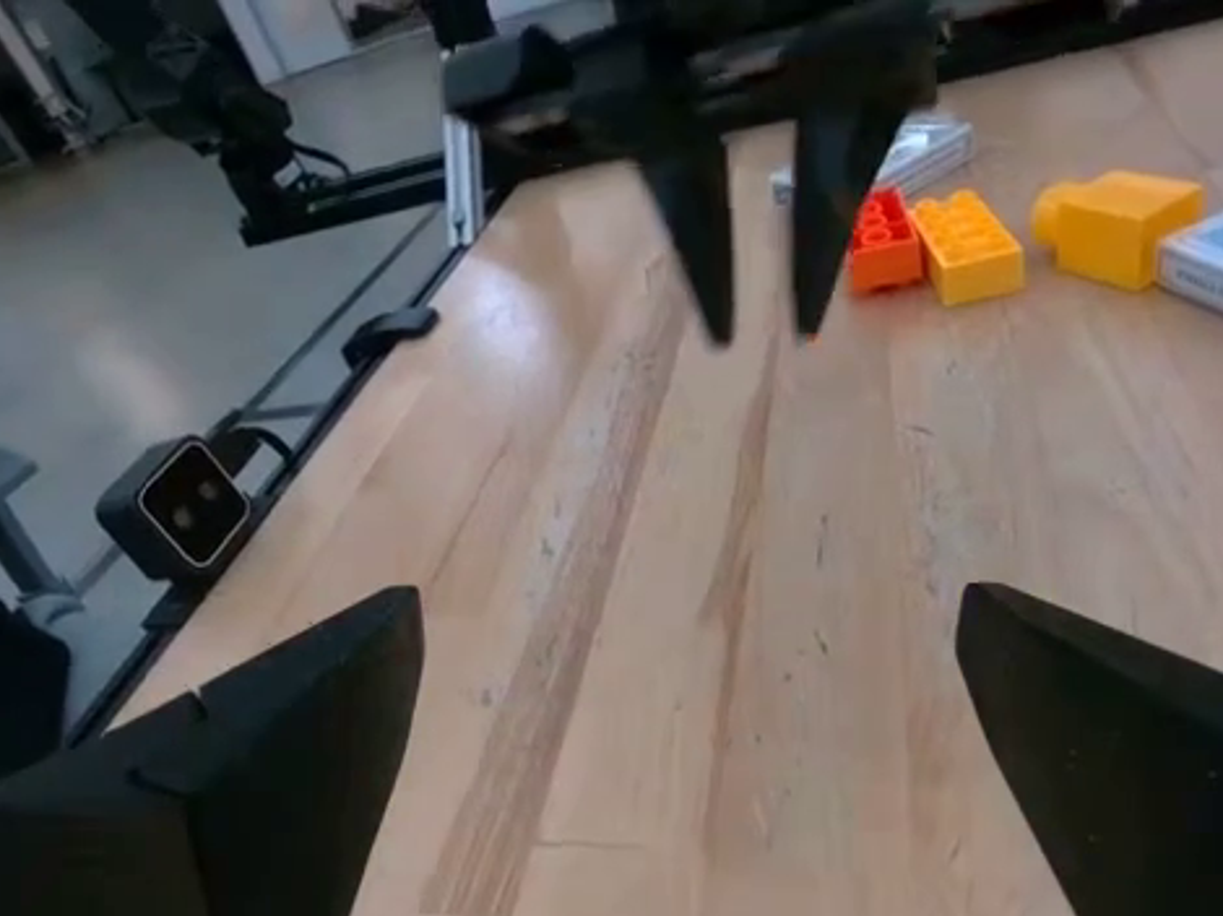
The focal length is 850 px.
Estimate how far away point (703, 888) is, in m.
0.20
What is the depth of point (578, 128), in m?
0.24
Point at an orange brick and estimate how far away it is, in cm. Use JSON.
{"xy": [888, 235], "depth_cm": 37.1}
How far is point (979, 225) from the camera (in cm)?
36.0
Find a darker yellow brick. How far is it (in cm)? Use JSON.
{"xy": [1112, 225], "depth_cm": 32.1}
